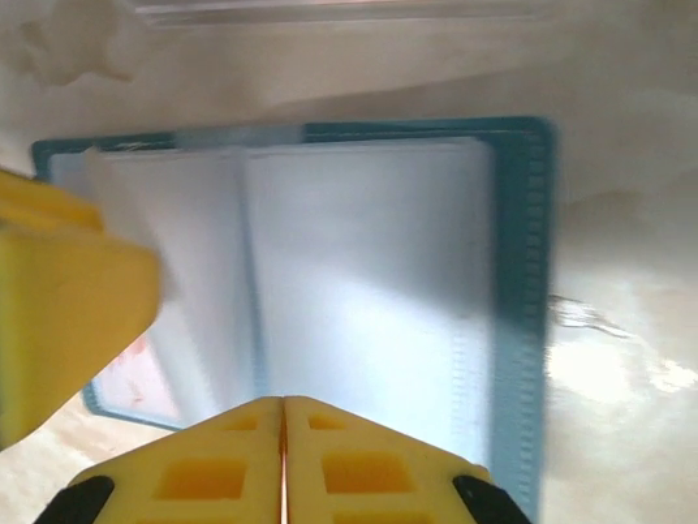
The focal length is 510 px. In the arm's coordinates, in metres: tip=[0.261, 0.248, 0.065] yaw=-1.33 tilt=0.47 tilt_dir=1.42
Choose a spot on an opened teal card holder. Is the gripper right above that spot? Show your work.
Opened teal card holder: pixel (386, 287)
Spot straight below the gripper: (351, 328)
Error right in the picture ≈ 0.007 m
Error up in the picture ≈ 0.013 m
Picture right, in the arm's axes = (cos(yaw), sin(yaw)) = (cos(-1.33), sin(-1.33)) = (0.238, -0.971)
Picture up, in the arm's axes = (-sin(yaw), cos(yaw)) = (0.971, 0.238)
Move = error right × picture right + error up × picture up = 0.007 × (0.238, -0.971) + 0.013 × (0.971, 0.238) = (0.014, -0.004) m
Goal = tip + move = (0.261, 0.248) + (0.014, -0.004) = (0.275, 0.244) m
Length of the move = √(0.014² + (-0.004)²) = 0.015 m
Lined up (within 0.02 m)? 0.015 < 0.02, so yes
